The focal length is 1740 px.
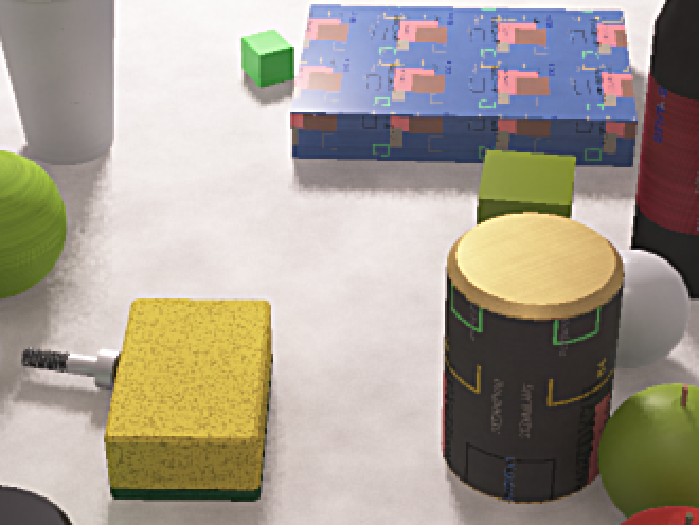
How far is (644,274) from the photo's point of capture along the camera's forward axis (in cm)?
81.3

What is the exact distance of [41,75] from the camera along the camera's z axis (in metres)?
0.957

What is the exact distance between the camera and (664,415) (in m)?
0.725

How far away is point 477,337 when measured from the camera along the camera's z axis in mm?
721

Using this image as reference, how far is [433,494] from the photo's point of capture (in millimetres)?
773

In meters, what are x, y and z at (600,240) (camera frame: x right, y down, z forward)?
(0.106, -0.009, 0.740)

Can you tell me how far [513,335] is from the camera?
0.710 meters

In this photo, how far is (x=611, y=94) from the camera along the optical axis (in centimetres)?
99.7

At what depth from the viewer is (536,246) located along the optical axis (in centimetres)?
73.6

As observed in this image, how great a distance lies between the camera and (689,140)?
0.836 m
